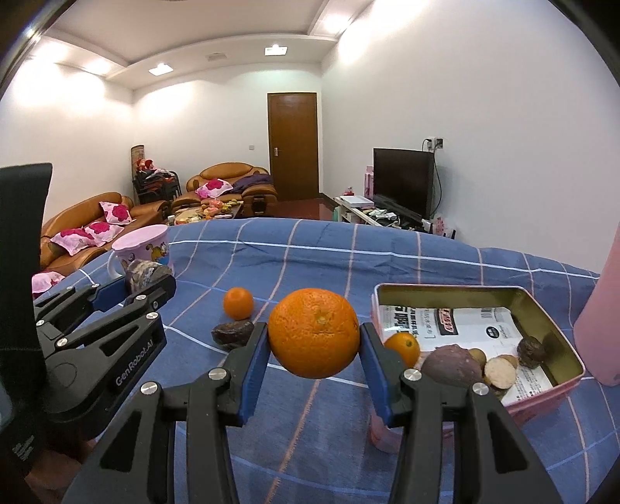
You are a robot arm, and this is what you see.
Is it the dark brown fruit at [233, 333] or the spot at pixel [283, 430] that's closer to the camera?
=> The spot at pixel [283, 430]
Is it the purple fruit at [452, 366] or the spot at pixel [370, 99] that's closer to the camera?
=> The purple fruit at [452, 366]
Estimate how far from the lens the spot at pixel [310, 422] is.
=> 14.7 centimetres
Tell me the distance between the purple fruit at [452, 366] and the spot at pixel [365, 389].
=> 7.4 centimetres
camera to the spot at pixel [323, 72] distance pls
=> 327.6 centimetres
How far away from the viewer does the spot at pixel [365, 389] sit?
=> 17.4 centimetres
